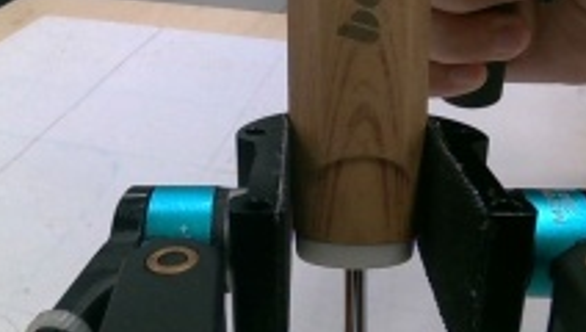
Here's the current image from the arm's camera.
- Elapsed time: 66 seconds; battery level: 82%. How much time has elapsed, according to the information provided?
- The elapsed time is 66 seconds.
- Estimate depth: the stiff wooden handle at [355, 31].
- 9 cm
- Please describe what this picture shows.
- A wooden handle with a pale end cap and a thin metal shaft is positioned between two black gripper jaws with bright blue parts, above a white surface, with part of a hand visible at the upper right.
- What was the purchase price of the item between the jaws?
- The photo cannot show that.
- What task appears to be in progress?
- The gripper appears to be grasping or releasing a handheld tool.
